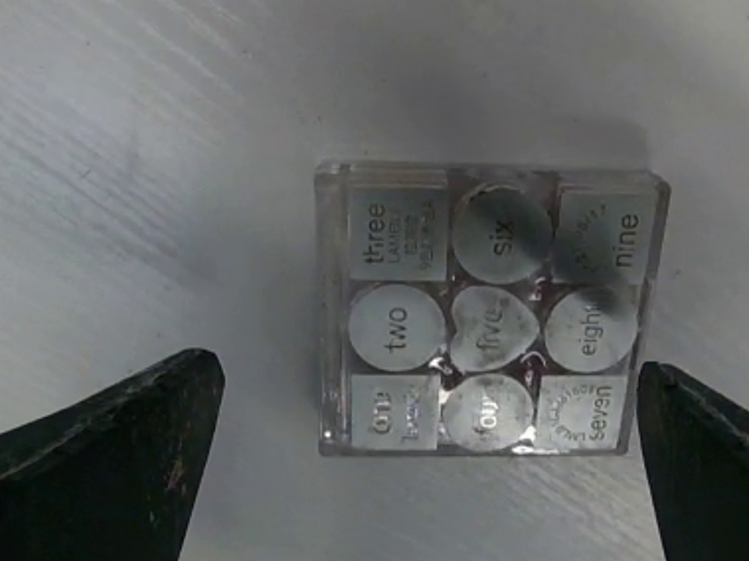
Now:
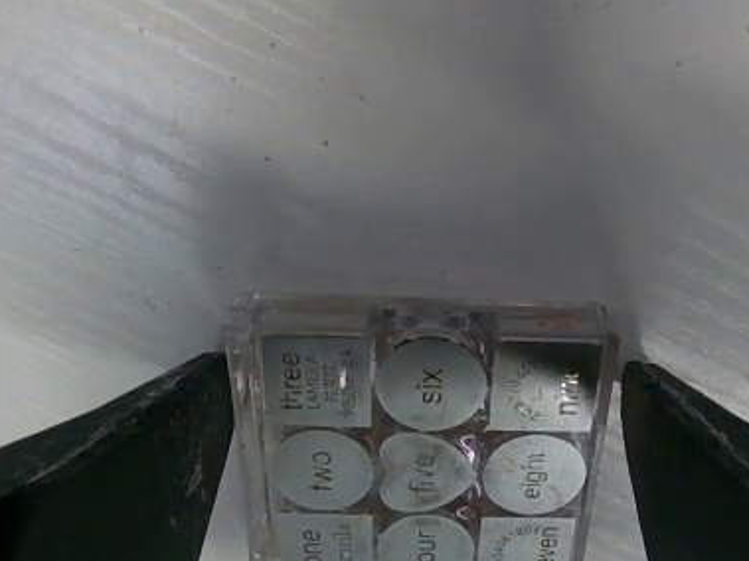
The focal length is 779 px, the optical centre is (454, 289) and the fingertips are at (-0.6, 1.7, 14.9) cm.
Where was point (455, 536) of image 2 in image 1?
[516, 396]
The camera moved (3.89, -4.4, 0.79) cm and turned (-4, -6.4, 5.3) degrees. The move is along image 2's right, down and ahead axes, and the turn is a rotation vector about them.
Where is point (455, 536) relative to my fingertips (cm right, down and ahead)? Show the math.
In image 1: (516, 396)
Lens distortion: small
Without the rotation = (516, 396) rotated by (4, 6.4, -5.3) degrees = (611, 332)
Shift in y = 332 - 536 = -204 px
Pixels from centre = 332 - 289 = 43 px
Depth = (focal length × move down - pixels from centre × move ahead) / shift = (779 × (-4.4) - 43 × 0.79) / (-204) = (-3427.6 - 33.97) / (-204) = -3461.57 / (-204) = 17.0 cm
Right of the camera = (x - centre x) × depth / focal length = (455 - 454) × 17.0 / 779 = 0.0 cm
Down from the camera = (y - centre y) × depth / focal length = (536 - 289) × 17.0 / 779 = 5.4 cm
From the fingertips = (right, down, depth) - fingertips = (0.0, 5.4, 17.0) - (-0.6, 1.7, 14.9) = (0.6, 3.7, 2.1) cm
If I closed now, would that point be between the fingertips? no
